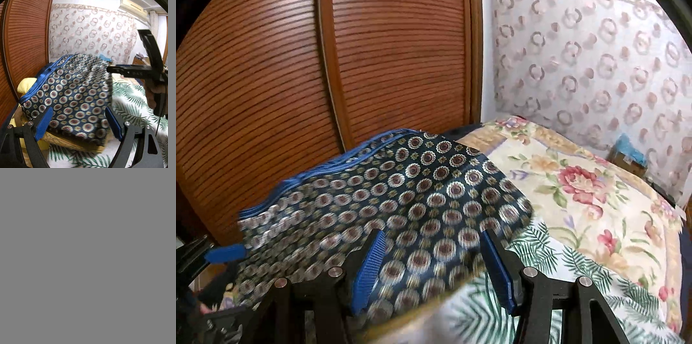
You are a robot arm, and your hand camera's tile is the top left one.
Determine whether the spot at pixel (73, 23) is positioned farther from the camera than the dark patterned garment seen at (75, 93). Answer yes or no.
yes
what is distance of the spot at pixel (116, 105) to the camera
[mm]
223mm
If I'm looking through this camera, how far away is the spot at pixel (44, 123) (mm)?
74mm
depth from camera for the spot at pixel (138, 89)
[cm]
31.9cm
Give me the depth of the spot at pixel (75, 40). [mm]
1719mm
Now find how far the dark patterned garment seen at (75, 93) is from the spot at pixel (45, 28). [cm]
104.3cm
